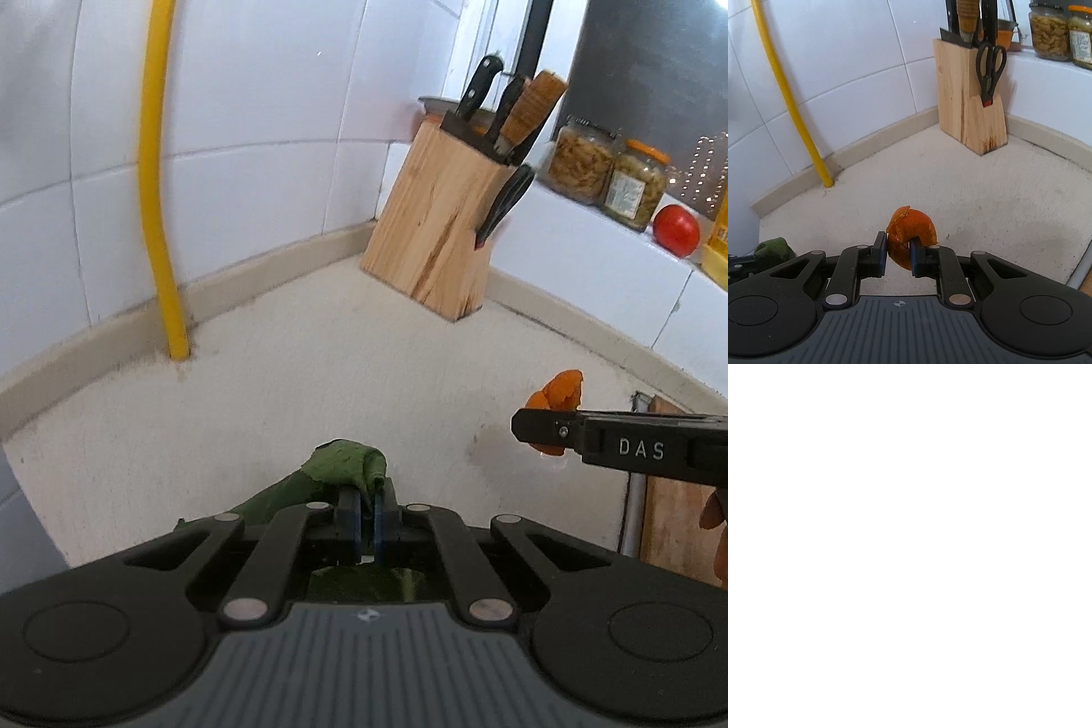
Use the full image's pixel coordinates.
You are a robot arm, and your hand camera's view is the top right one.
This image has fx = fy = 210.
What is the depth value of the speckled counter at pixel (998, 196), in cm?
29.1 cm

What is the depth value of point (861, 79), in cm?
39.3 cm

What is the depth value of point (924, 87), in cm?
47.7 cm

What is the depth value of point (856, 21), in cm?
32.2 cm

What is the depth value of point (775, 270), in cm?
6.2 cm

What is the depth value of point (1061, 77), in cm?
25.7 cm

